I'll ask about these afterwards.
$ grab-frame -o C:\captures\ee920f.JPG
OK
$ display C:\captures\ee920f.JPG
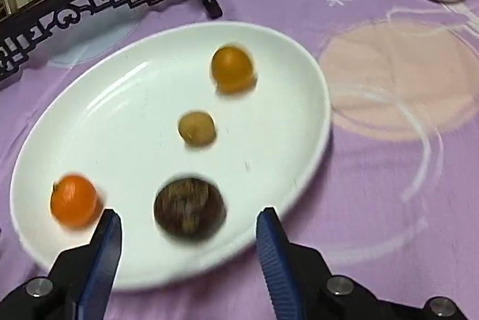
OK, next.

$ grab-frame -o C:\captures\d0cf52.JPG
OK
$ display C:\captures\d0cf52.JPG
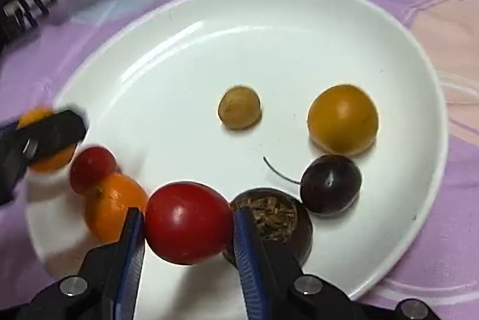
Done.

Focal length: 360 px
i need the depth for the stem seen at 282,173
19.0 cm
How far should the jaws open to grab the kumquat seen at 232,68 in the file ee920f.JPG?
3.6 cm
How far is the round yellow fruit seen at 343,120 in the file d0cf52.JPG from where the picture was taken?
16.2 cm
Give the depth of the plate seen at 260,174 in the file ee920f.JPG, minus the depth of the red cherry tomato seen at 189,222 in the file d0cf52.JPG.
11.6 cm
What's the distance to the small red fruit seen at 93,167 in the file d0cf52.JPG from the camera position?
20.8 cm
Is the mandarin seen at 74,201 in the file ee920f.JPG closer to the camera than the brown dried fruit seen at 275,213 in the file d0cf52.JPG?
No
